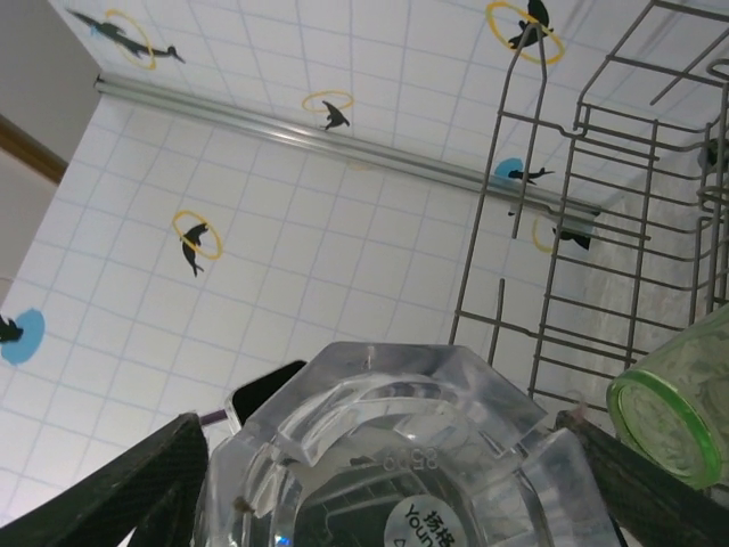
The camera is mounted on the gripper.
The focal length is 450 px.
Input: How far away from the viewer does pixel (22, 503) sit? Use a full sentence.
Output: In this image, the depth of pixel (22, 503) is roughly 0.693 m.
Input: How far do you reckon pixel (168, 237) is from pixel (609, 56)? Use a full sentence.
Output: The actual distance between pixel (168, 237) and pixel (609, 56) is close to 0.719 m.
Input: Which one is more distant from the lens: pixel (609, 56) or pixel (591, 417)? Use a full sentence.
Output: Measured from the camera, the farther of pixel (609, 56) and pixel (591, 417) is pixel (591, 417).
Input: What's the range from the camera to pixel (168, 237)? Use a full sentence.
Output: From the viewpoint of this photo, pixel (168, 237) is 0.795 m away.
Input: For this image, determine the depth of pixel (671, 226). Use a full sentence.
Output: The camera is separated from pixel (671, 226) by 0.527 m.
